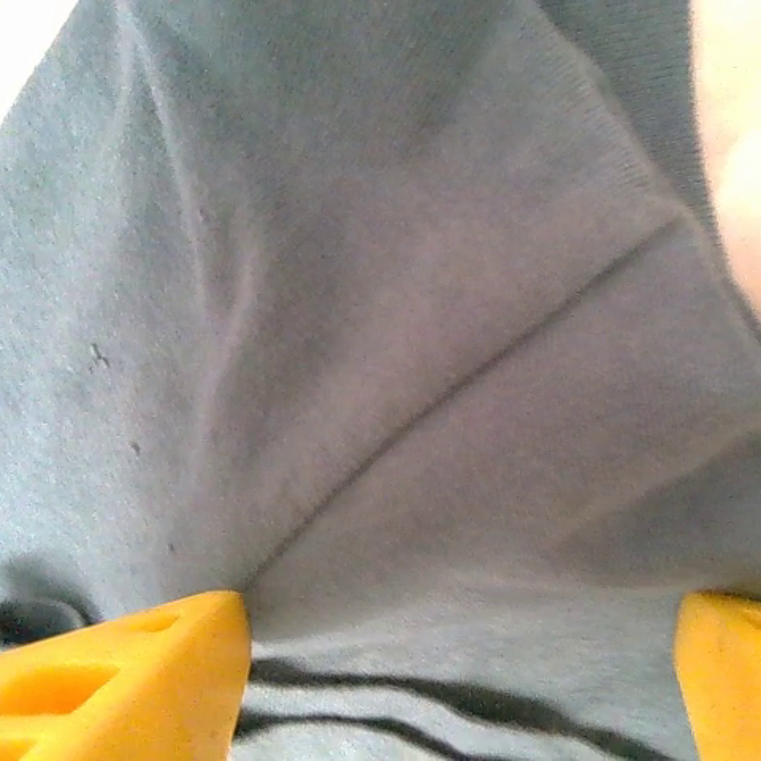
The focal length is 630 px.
Prompt: Sideways distance, fingertips to the t-shirt at (x=352, y=325)? Measure in centimeters. No need to be exact.
Response: Should be 2 cm left.

Prompt: From the gripper's perspective, how far above or below its aim is the t-shirt at (x=352, y=325)? Measure in centimeters. No need to be exact.
Response: A correction of 4 cm up.

